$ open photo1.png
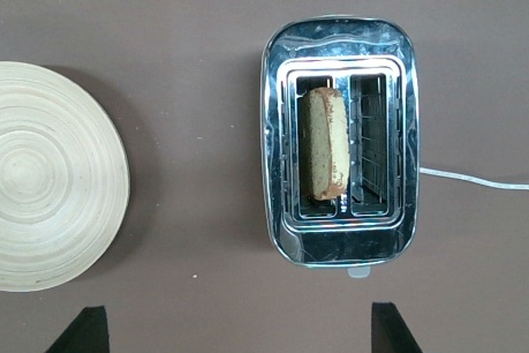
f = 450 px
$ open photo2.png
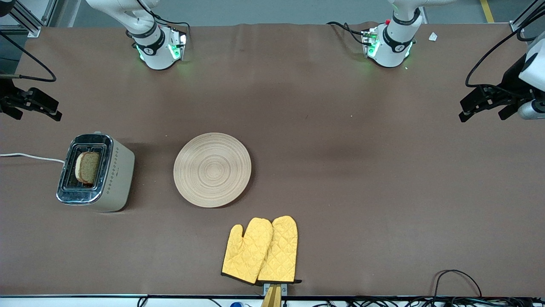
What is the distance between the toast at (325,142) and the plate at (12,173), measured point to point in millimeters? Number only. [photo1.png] 448
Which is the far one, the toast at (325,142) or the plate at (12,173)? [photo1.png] plate
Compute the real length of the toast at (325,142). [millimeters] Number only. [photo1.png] 107
